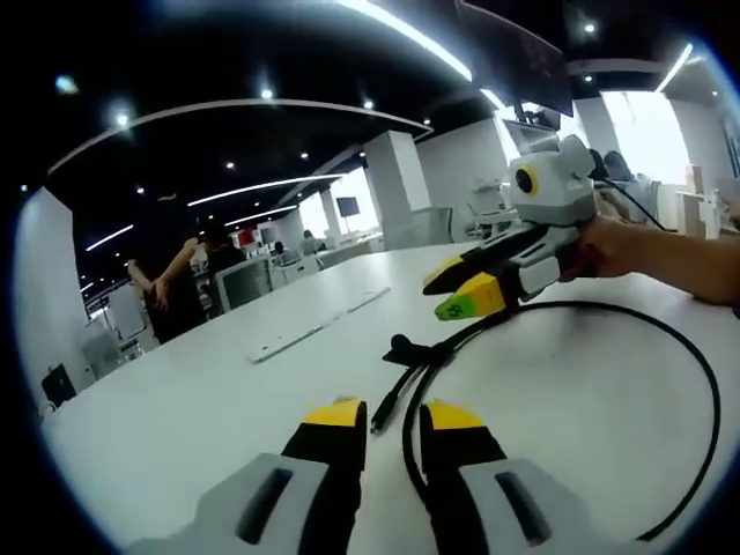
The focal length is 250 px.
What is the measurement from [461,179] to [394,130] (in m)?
1.669

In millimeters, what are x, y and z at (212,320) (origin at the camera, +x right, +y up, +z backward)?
(-578, -118, -642)

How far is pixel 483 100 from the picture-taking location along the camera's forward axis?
10.478 ft

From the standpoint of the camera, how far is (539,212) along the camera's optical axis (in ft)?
0.588

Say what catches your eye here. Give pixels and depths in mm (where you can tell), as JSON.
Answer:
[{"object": "white desk", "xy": [231, 393], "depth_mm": 221}, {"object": "window", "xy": [648, 133]}]

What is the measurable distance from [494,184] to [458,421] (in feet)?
7.795

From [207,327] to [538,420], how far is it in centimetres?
78.0

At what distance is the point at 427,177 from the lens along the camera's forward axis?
4911 mm

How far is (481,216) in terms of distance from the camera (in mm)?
2127

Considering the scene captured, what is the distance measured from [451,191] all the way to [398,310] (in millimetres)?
4895

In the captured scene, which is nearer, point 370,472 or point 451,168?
point 370,472

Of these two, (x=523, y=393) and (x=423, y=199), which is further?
(x=423, y=199)

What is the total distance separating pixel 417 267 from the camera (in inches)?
23.81

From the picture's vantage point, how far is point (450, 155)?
445.6 centimetres

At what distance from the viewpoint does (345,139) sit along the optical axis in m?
4.011

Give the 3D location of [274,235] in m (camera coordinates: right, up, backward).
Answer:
(-2.977, 1.292, -5.806)

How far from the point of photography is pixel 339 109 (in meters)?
2.640

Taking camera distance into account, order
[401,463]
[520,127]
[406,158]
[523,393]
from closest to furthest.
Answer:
[401,463] < [523,393] < [520,127] < [406,158]
